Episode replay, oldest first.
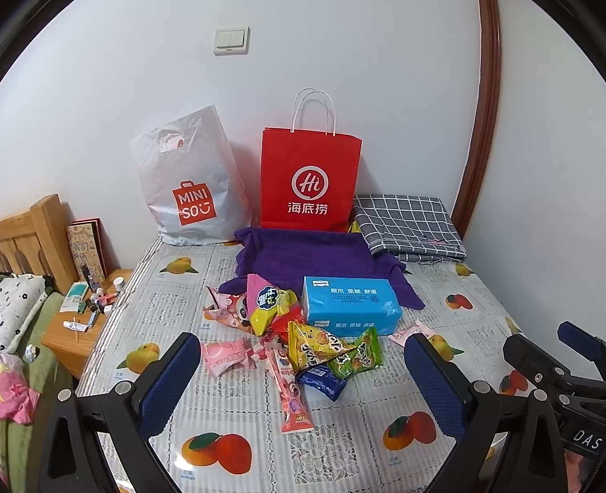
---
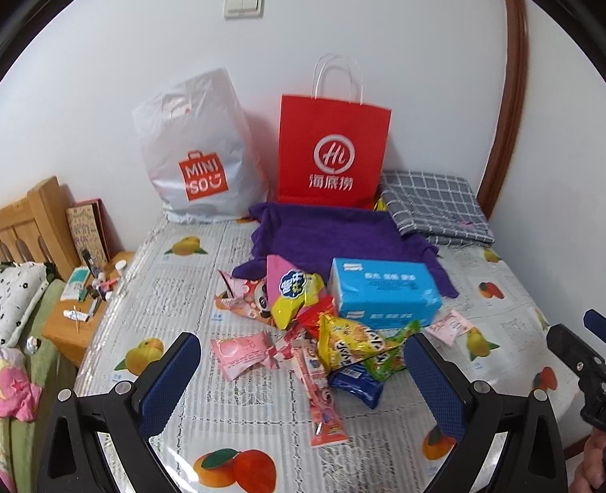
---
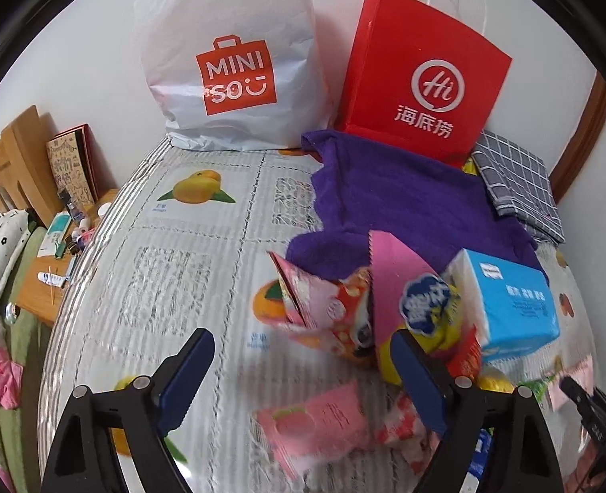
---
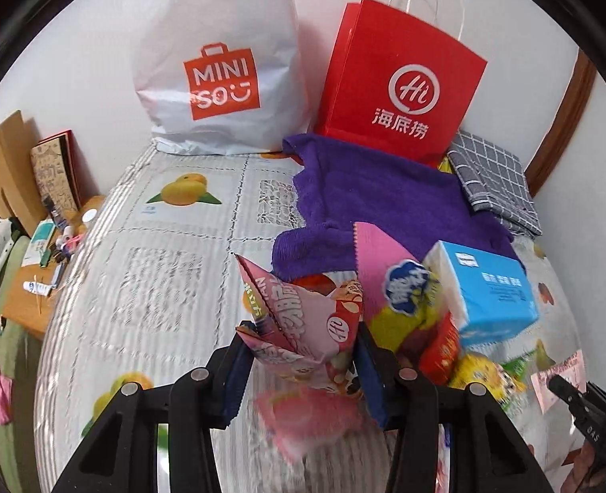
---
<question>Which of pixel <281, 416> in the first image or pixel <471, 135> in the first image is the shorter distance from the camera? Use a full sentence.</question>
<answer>Looking at pixel <281, 416> in the first image and pixel <471, 135> in the first image, what sits nearer the lens is pixel <281, 416> in the first image.</answer>
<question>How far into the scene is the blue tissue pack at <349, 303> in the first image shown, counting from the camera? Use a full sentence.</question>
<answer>The camera depth at the blue tissue pack at <349, 303> in the first image shown is 36.3 cm.</answer>
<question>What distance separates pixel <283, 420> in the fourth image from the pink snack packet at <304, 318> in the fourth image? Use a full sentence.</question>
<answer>Measured point to point, pixel <283, 420> in the fourth image and the pink snack packet at <304, 318> in the fourth image are 8.1 cm apart.</answer>
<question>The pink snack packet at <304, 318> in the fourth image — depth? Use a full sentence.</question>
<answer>In camera coordinates, the pink snack packet at <304, 318> in the fourth image has a depth of 9.5 cm.</answer>
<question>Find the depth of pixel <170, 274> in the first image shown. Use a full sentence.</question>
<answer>Relative to the camera, pixel <170, 274> in the first image shown sits at a depth of 45.6 cm.</answer>
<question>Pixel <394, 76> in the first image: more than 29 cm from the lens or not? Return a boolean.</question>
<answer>true</answer>
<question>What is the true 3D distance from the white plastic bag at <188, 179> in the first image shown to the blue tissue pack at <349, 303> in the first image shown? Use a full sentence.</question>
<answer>Measured in 3D, the distance from the white plastic bag at <188, 179> in the first image shown to the blue tissue pack at <349, 303> in the first image shown is 40.7 cm.</answer>
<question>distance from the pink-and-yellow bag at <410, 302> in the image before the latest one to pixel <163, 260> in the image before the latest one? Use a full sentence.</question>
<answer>Going straight from the pink-and-yellow bag at <410, 302> in the image before the latest one to pixel <163, 260> in the image before the latest one covers 20.0 cm.</answer>
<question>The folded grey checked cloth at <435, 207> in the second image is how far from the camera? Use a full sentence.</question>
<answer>Looking through the camera, the folded grey checked cloth at <435, 207> in the second image is about 56.7 cm away.</answer>
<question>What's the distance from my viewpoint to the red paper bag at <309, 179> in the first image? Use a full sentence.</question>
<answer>The camera sees the red paper bag at <309, 179> in the first image at a depth of 55.2 cm.</answer>
